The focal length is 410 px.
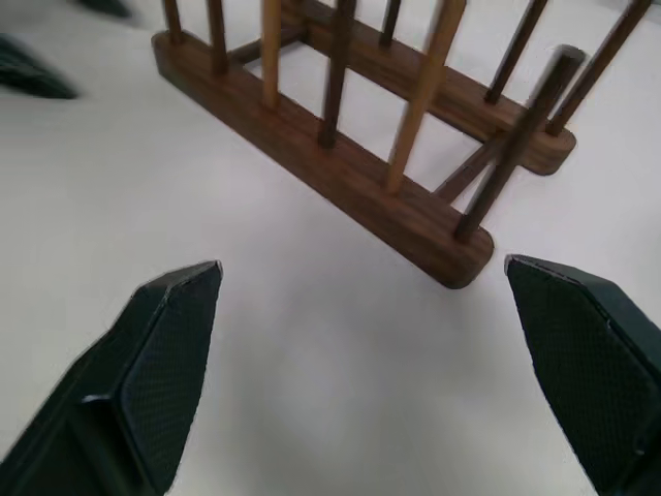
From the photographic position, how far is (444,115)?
25.3cm

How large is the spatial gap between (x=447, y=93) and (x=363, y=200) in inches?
4.37

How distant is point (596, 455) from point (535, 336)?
1.04 inches

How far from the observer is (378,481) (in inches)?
4.91

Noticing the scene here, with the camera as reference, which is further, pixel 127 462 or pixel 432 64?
pixel 432 64

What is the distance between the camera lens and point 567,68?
116mm

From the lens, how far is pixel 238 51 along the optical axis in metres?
0.245

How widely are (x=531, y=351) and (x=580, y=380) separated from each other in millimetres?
19

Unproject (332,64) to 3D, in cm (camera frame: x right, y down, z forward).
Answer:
(0.3, -7.2, 15.9)

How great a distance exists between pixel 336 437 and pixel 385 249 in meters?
0.085

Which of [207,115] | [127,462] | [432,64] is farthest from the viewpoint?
[207,115]

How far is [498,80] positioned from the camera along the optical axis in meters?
0.229

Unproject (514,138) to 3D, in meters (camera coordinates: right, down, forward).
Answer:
(0.063, -0.036, 0.134)

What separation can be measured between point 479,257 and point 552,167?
0.324 ft

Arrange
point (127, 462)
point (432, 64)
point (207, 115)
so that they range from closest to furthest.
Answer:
point (127, 462), point (432, 64), point (207, 115)

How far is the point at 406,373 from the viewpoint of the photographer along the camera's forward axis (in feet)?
0.484

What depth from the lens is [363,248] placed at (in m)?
0.184

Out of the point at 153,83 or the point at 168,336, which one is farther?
the point at 153,83

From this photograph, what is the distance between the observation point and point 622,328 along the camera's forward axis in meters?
0.065

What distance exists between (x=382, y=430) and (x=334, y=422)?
0.016m

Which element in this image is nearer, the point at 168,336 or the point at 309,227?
the point at 168,336

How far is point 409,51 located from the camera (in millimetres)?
265

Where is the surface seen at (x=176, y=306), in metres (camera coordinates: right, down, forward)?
(-0.027, 0.011, 0.073)
